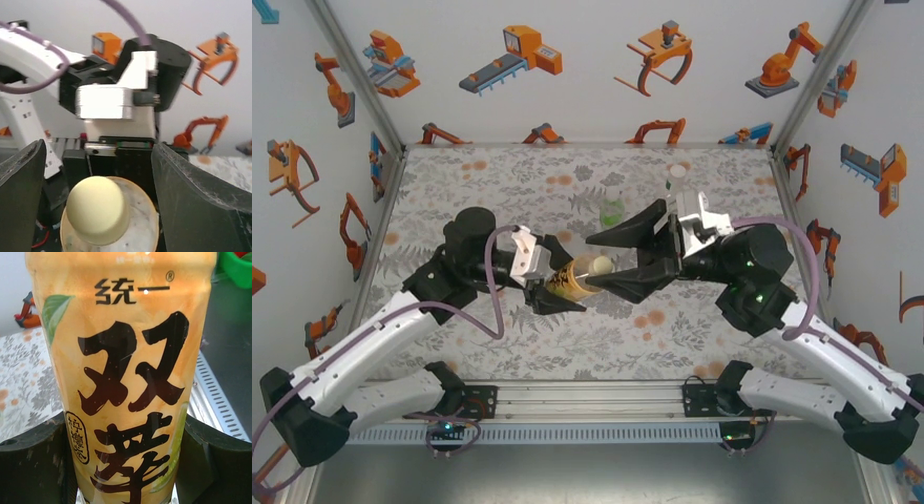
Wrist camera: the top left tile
### Depth to the yellowish cap near (96, 209), please. Answer in m.
It's roughly 0.132 meters from the lens.

